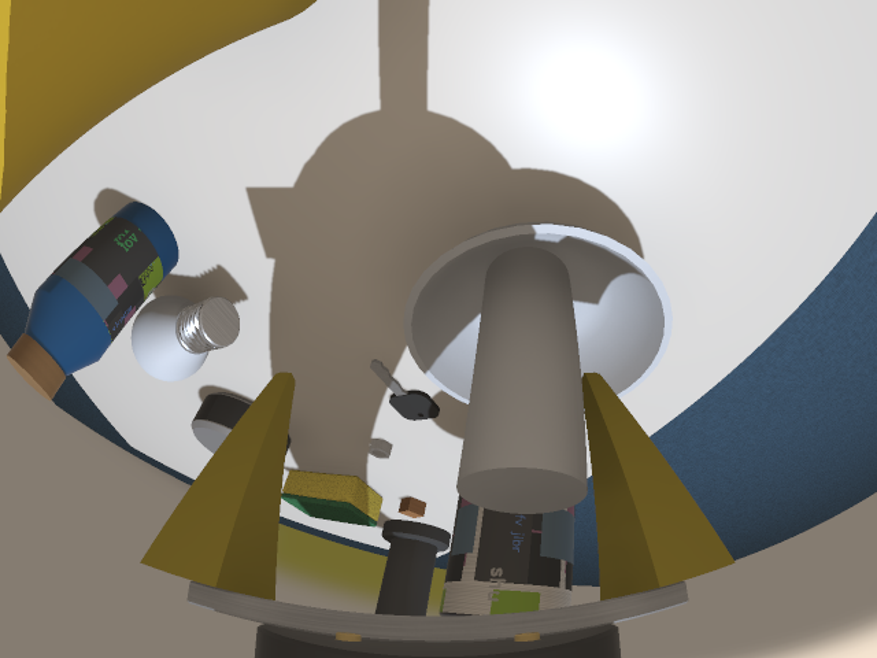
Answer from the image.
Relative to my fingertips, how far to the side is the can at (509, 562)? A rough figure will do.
My estimate is 3 cm right.
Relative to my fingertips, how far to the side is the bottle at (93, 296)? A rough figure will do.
My estimate is 15 cm left.
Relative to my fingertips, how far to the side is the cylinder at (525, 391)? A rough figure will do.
My estimate is 2 cm right.
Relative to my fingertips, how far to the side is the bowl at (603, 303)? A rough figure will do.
My estimate is 7 cm right.
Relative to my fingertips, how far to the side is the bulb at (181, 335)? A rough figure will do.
My estimate is 13 cm left.
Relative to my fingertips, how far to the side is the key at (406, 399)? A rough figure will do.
My estimate is 2 cm left.
